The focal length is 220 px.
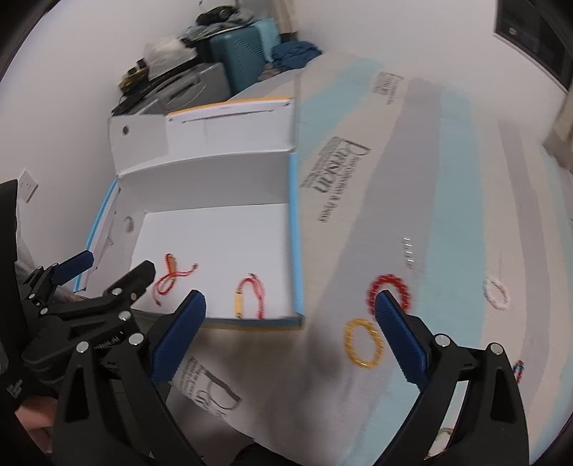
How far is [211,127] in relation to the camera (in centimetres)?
48.8

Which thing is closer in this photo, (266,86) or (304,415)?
(304,415)

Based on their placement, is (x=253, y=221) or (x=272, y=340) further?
(x=253, y=221)

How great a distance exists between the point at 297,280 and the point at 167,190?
1.006 feet

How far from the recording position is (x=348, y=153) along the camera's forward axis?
484mm

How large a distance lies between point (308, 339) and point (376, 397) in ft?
0.442

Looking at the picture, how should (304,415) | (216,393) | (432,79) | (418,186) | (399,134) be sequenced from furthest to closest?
(432,79) → (399,134) → (418,186) → (216,393) → (304,415)

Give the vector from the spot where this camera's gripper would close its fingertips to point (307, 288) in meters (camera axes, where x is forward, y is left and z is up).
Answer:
(0.193, -0.022, -0.044)

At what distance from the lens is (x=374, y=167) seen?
455 millimetres

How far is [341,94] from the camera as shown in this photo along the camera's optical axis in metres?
0.659

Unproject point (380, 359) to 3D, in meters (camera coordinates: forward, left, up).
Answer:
(0.257, -0.124, -0.177)

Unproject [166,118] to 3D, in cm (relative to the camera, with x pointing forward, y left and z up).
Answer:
(46.6, 33.6, 30.8)

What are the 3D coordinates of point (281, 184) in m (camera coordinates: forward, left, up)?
(0.364, 0.018, 0.083)

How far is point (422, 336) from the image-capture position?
0.229ft

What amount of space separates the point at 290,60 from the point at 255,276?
3.227 feet

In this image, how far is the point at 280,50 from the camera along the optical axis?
779 mm

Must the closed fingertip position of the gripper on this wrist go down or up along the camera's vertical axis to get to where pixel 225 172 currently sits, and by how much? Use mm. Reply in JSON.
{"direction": "up", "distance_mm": 135}

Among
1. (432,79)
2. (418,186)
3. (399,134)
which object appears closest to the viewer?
(418,186)

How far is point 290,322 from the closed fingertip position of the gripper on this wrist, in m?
0.105

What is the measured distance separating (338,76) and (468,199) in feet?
2.279

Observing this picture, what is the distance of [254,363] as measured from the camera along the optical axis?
267 millimetres

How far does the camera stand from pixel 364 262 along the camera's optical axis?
336 mm

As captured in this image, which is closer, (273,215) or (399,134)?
(273,215)

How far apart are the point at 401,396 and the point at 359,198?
35.3cm

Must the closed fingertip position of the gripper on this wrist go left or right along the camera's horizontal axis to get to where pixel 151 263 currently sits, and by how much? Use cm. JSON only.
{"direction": "left", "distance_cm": 10.9}

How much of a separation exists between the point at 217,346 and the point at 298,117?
0.602 metres

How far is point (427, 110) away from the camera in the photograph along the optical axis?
23.51 inches
